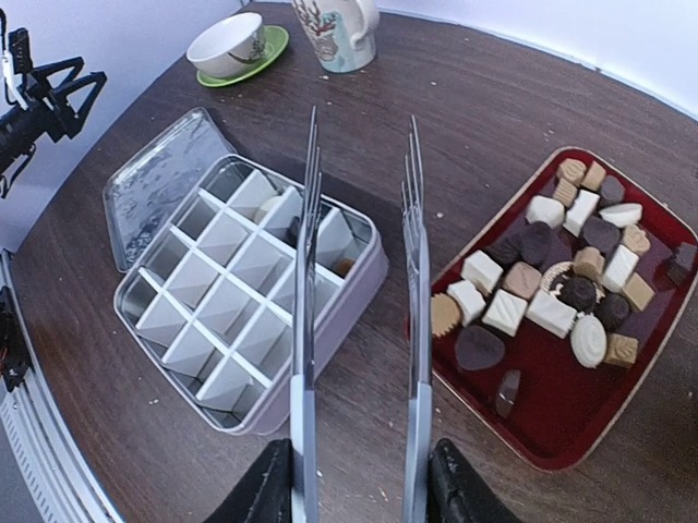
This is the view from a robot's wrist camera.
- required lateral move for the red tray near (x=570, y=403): Right
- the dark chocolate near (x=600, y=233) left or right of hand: Right
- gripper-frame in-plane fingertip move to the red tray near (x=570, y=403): Right by 15.3 cm, then down by 9.7 cm
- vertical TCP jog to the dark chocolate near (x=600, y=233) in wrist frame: Up by 0.6 cm
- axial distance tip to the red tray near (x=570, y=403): 9.8 cm
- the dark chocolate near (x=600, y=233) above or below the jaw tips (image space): Above
